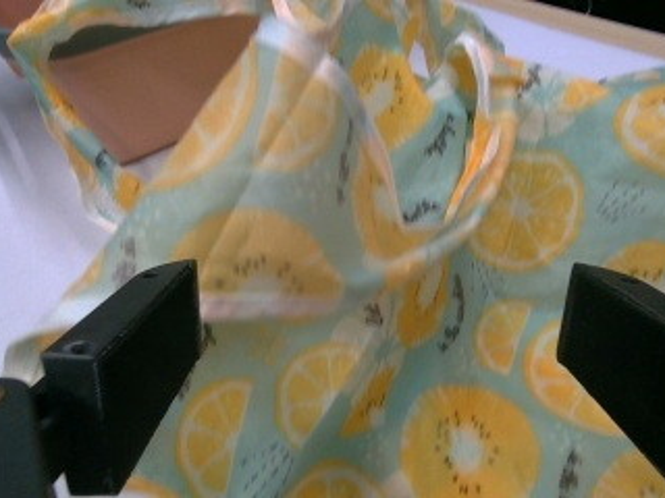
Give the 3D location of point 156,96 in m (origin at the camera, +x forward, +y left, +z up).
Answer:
(0.280, 0.109, 0.095)

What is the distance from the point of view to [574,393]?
0.536 feet

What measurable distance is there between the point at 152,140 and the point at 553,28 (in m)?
0.358

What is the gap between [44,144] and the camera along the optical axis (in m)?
0.323

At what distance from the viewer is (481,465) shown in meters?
0.155

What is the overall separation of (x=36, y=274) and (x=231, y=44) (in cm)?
17.6

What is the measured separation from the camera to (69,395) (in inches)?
2.35

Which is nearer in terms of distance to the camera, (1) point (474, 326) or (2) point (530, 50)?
(1) point (474, 326)

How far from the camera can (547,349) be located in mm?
177

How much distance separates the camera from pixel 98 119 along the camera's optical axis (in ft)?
0.887

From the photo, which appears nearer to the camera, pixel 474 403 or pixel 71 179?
pixel 474 403

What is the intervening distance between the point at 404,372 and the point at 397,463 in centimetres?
3.3

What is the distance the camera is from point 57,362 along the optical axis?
6.0 cm

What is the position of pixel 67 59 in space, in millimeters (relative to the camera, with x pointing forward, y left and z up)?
(238, 141, 101)

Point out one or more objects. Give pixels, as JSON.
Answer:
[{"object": "cloth", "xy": [435, 272]}]

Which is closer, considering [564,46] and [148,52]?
[148,52]

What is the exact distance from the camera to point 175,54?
0.886ft

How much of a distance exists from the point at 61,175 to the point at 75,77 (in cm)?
7.6
